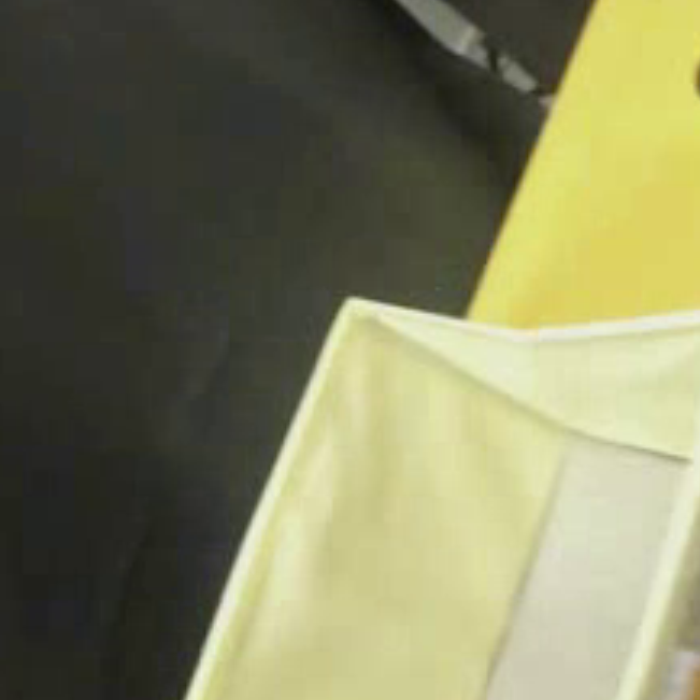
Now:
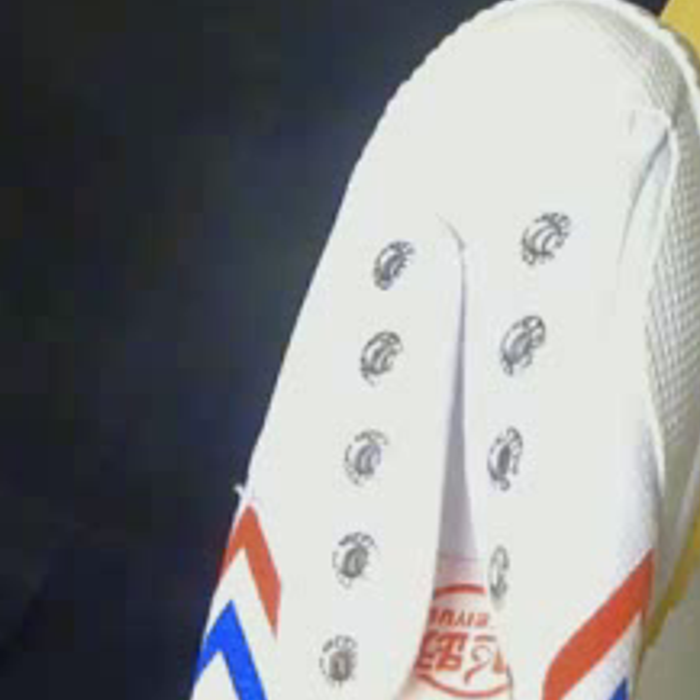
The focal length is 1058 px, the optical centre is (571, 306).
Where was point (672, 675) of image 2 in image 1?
out of view
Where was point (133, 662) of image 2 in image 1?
out of view
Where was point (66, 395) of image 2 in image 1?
[46, 623]
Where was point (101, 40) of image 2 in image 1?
[48, 297]
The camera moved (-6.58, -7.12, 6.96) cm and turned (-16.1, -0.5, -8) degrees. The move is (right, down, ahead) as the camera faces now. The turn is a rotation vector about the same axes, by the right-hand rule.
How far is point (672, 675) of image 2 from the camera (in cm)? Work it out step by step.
In image 1: out of view, so can't triangulate
Estimated depth: about 42.7 cm
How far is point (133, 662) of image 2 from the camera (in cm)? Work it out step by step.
In image 1: out of view, so can't triangulate
Estimated depth: about 96.9 cm
